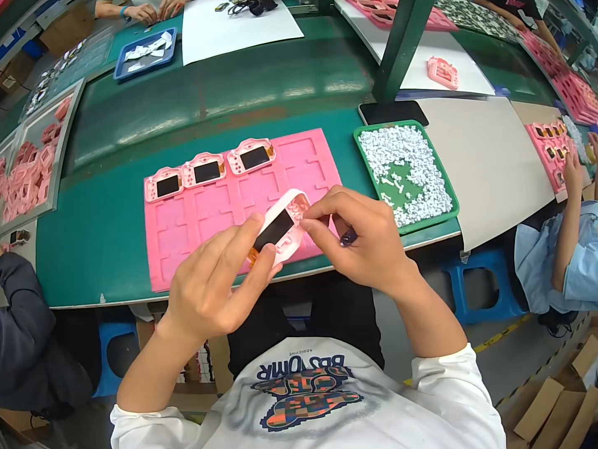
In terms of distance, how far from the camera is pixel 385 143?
0.461 m

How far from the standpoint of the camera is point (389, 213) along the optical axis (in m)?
0.233

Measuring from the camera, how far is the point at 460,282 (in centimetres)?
102.0

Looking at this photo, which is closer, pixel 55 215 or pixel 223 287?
pixel 223 287

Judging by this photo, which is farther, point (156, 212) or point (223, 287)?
point (156, 212)

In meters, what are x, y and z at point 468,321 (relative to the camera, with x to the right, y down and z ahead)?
(0.872, 0.479, 1.017)

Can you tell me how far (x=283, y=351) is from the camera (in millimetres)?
496

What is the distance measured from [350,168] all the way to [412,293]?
26.6 centimetres

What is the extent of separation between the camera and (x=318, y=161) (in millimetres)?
457

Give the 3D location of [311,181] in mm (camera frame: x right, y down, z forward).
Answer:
(23, -75, 446)

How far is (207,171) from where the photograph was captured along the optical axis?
1.460 ft

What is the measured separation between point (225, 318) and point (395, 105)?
537mm

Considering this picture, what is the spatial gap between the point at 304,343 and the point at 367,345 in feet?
0.520

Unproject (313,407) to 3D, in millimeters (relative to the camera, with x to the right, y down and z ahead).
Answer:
(25, 232, 266)

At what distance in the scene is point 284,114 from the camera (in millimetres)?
488

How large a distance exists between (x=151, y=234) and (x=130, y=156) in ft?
0.687

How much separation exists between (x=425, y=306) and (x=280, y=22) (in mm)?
812

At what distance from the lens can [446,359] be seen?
29.2 cm

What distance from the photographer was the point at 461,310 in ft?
3.288

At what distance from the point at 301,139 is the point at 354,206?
287 millimetres
